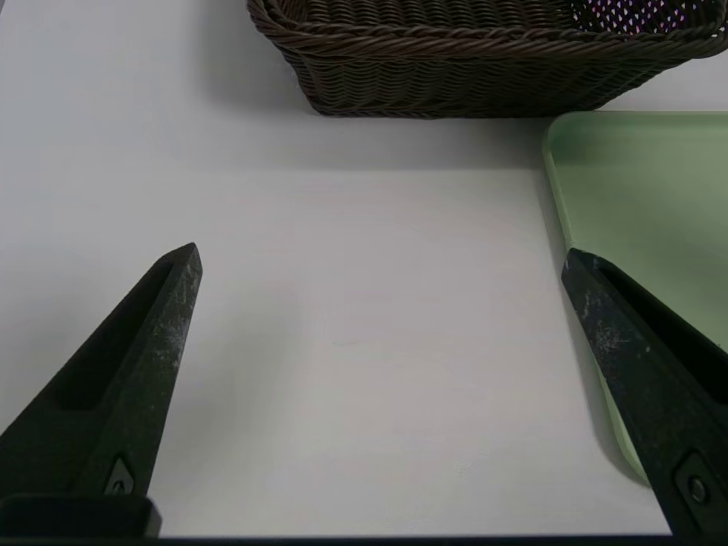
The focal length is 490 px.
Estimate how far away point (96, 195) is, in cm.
33.3
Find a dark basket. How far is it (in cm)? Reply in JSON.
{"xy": [464, 75], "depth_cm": 31.1}
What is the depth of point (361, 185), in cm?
34.5
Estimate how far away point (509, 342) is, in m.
0.30
